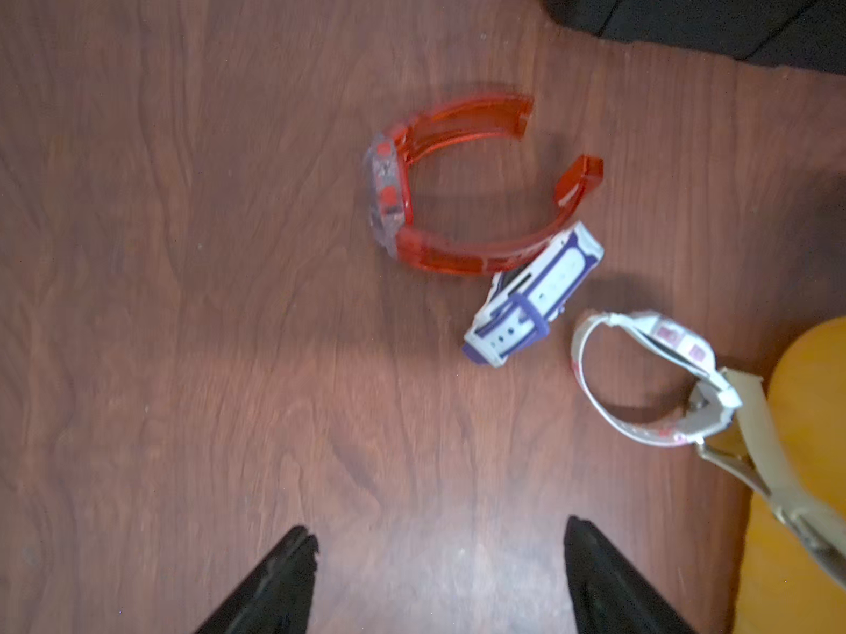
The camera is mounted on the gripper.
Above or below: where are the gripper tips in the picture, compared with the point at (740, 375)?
The gripper tips appear below the point at (740, 375) in the picture.

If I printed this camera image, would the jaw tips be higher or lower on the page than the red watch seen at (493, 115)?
In the camera image, the jaw tips appear lower than the red watch seen at (493, 115).

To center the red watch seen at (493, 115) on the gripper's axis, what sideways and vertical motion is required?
It's 2.2 centimeters to the right and 9.4 centimeters up in the gripper's frame.

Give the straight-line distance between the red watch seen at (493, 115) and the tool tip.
16.2 centimeters, roughly.

